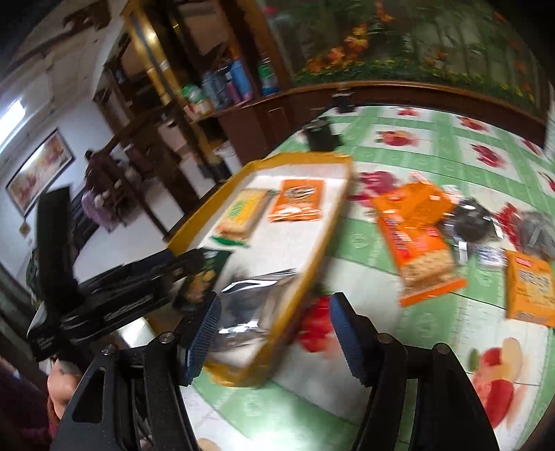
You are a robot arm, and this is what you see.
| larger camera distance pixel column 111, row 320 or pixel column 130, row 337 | Pixel column 130, row 337 |
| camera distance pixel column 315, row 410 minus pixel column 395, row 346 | 2.3 inches |
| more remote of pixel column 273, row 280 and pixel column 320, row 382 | Pixel column 273, row 280 |
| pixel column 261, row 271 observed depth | 9.2 inches |
